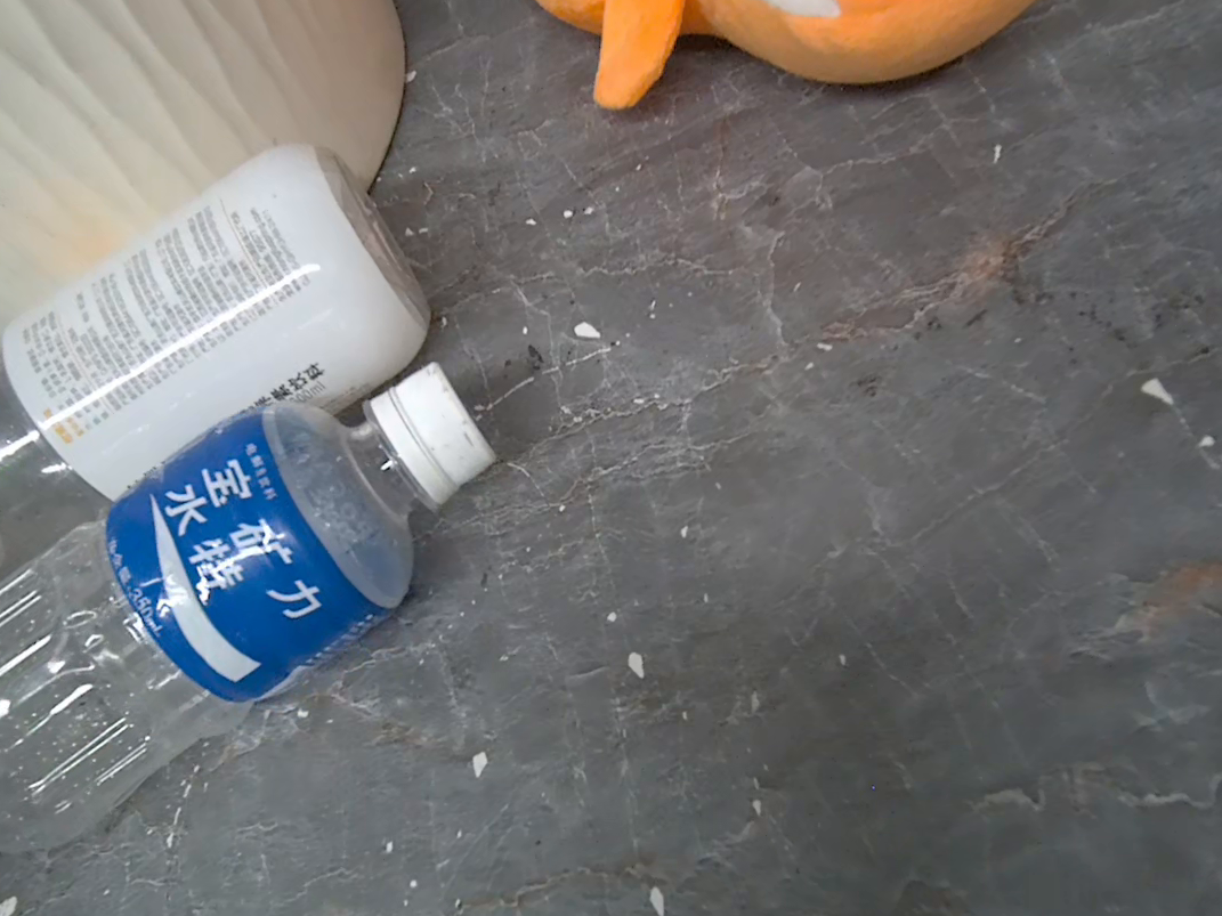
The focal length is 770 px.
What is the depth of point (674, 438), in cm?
22.9
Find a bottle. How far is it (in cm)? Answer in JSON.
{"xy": [175, 611], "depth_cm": 18.2}
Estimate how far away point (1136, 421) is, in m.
0.199
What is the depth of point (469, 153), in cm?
28.6
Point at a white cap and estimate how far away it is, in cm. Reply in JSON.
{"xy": [419, 412], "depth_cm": 19.8}
